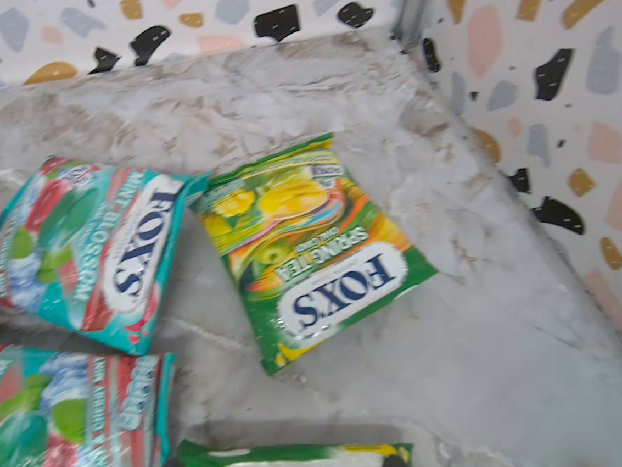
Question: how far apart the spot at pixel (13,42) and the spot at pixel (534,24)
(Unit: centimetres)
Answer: Between the spot at pixel (13,42) and the spot at pixel (534,24), the distance is 50.5cm.

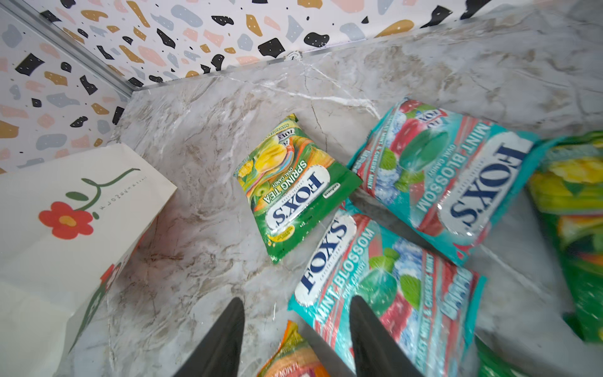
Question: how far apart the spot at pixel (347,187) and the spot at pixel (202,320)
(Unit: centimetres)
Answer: Between the spot at pixel (347,187) and the spot at pixel (202,320), the distance is 25.5cm.

